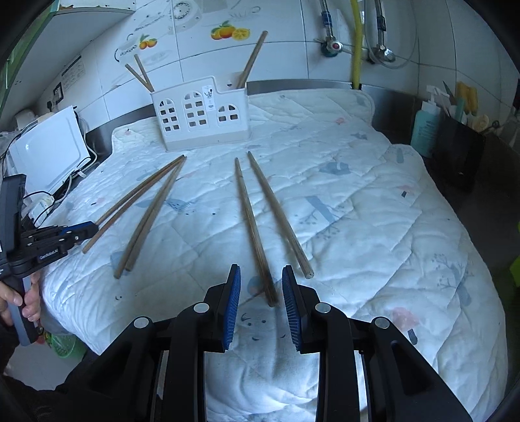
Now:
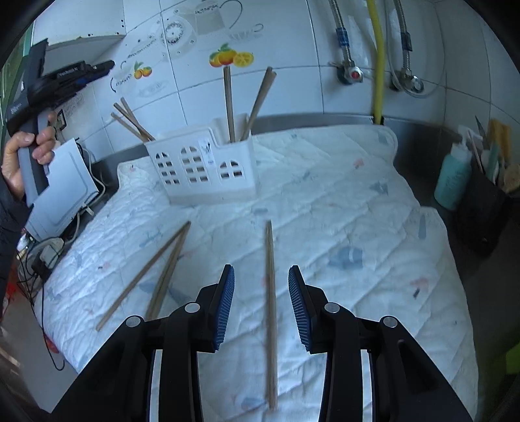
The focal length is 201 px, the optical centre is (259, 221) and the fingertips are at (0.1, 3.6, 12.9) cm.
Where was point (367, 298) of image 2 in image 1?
[359, 191]
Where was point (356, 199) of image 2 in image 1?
[339, 140]
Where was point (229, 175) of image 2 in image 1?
[226, 119]
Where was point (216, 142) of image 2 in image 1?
[217, 88]
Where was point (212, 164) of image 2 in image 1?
[211, 108]
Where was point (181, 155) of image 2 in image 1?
[184, 100]
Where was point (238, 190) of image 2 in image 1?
[233, 132]
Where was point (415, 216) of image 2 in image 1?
[393, 149]
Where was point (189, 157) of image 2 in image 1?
[192, 102]
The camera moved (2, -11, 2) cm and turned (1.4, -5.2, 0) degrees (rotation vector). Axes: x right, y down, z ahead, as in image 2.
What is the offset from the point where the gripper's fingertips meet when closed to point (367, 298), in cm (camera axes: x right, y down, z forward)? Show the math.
In image 1: (359, 191)
Lens distortion: too large to triangulate
Depth by eye ≈ 17.7 cm
Right of the camera ≈ 11.4 cm
Down from the camera ≈ 8.1 cm
Offset = (right, down, depth) - fingertips = (11.4, 8.1, 17.7) - (0.1, 3.6, 12.9) = (11.3, 4.5, 4.8) cm
Between the fingers? no
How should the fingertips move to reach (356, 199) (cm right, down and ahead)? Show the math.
In image 1: (339, 140)
Lens distortion: too large to triangulate
Depth by eye ≈ 30.6 cm
Right of the camera ≈ 16.3 cm
Down from the camera ≈ -3.7 cm
Offset = (right, down, depth) - fingertips = (16.3, -3.7, 30.6) - (0.1, 3.6, 12.9) = (16.2, -7.3, 17.7) cm
Between the fingers? no
